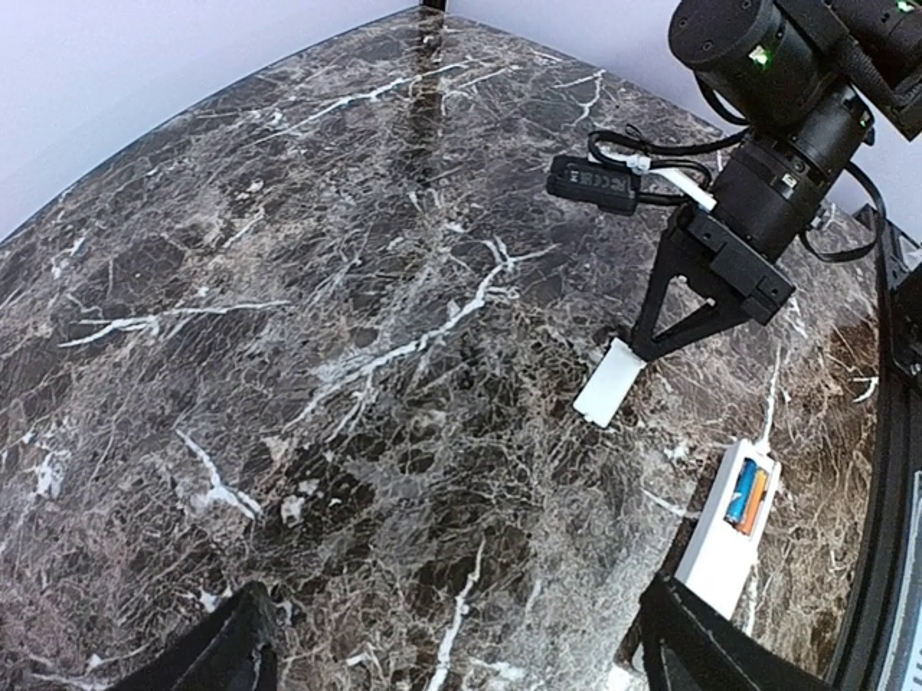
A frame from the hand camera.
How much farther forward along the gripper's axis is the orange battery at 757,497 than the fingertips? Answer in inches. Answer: about 4.8 in
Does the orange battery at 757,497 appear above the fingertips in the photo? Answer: yes
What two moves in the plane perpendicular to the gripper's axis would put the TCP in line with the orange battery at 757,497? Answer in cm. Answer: right: 17.6 cm, down: 9.1 cm
